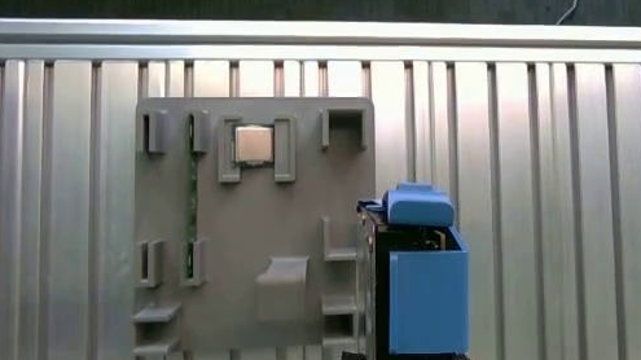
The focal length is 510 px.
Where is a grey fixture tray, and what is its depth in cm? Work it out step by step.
Location: (250, 184)
Endpoints: (254, 99), (254, 346)
Size in pixels = 346 - 99 = 247 px
Physical size: about 21.4 cm
Distance = focal length * physical size / size in pixels = 510 * 21.4 / 247 = 44.2 cm
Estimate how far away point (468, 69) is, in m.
0.483
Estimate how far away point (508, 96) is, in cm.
48.6
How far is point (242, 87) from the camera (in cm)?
45.6
